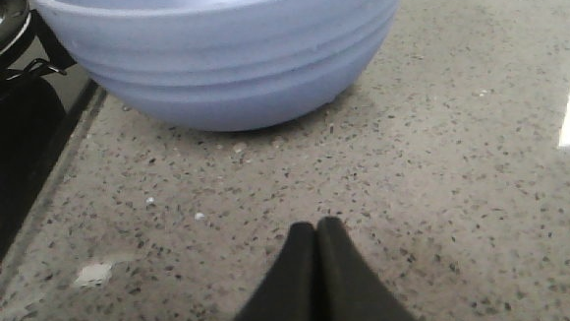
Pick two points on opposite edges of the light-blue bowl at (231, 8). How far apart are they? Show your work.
True span ≈ 12.0 cm
Edge pixels: (40, 14), (393, 14)
Apparent span = 393 - 40 = 353 px
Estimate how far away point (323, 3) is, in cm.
14.4
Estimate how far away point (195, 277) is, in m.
0.154
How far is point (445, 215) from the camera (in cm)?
16.4
